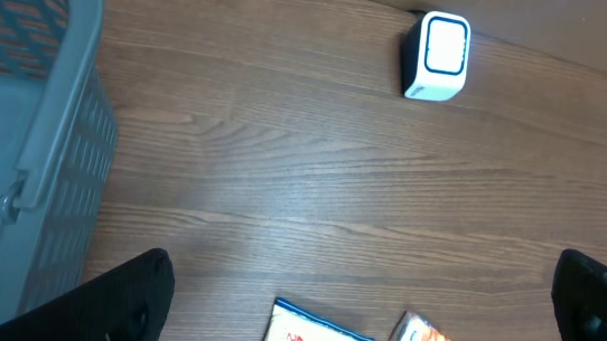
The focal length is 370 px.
<question>Side offset from my fingertips to the basket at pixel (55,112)?</question>
<answer>16.8 cm to the left</answer>
<question>Would a 30 cm advance of the TCP along its approach vector fall short of the basket? (yes/no)</question>
<answer>No</answer>
